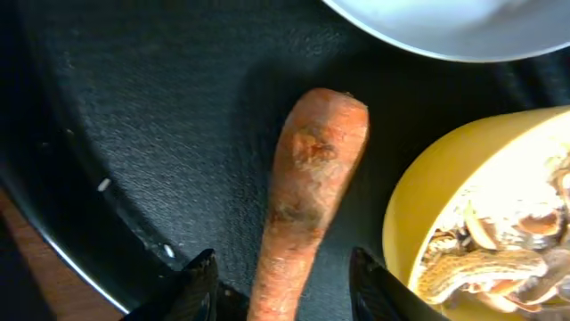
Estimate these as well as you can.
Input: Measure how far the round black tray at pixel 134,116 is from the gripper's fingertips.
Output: 8.0 centimeters
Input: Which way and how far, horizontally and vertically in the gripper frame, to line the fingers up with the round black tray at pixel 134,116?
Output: left: 5.9 centimeters, then up: 3.8 centimeters
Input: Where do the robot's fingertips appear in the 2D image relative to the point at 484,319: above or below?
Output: above
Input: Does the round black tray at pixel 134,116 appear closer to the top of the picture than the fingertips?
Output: yes
